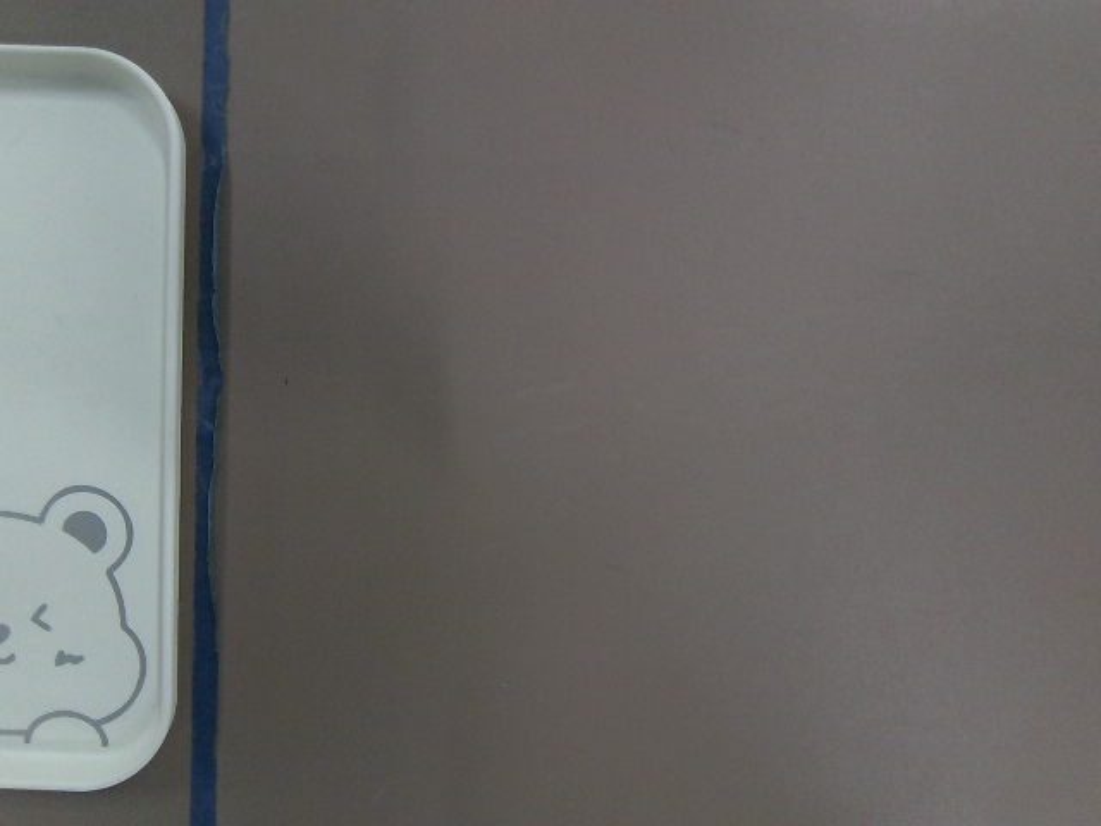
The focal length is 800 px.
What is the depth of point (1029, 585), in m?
0.316
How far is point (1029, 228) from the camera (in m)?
0.307
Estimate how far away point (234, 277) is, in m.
0.298
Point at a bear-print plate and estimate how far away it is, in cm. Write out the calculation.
Pixel: (90, 129)
Edge pixels: (92, 50), (92, 787)
Apparent size = 787 − 50 = 737 px
True size ≈ 26.9 cm
Distance = focal length × true size / apparent size = 800 × 26.9 / 737 = 29.2 cm
